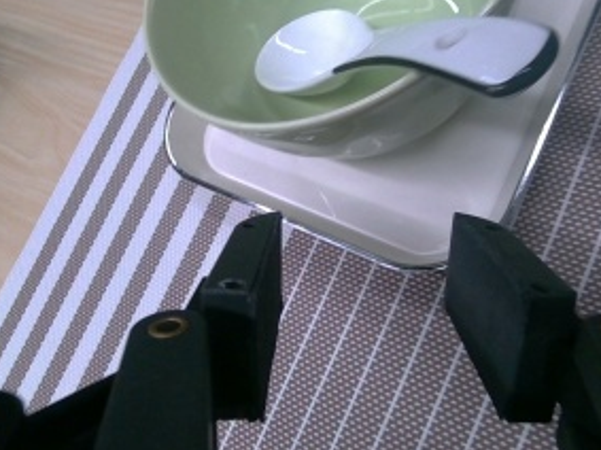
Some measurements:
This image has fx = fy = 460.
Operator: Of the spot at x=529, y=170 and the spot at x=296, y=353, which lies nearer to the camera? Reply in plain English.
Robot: Should be the spot at x=529, y=170.
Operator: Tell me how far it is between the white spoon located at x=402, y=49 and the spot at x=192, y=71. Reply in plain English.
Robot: ~0.075 meters
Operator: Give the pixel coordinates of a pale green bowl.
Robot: x=221, y=24
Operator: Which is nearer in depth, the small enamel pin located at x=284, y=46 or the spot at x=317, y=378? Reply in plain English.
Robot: I'd need a view that shows the small enamel pin, and this one doesn't.
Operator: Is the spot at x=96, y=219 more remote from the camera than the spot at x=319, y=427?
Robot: yes
